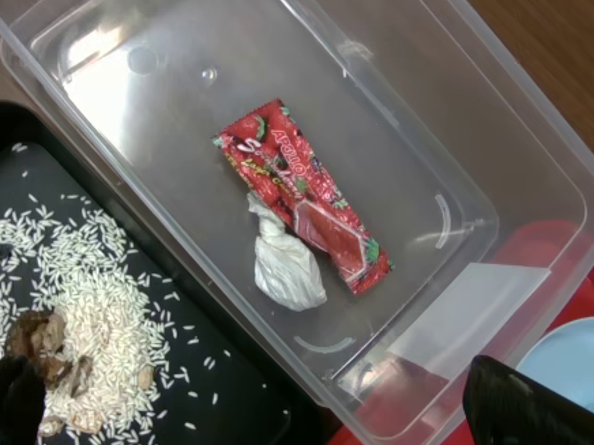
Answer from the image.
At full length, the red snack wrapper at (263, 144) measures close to 13.5 centimeters.
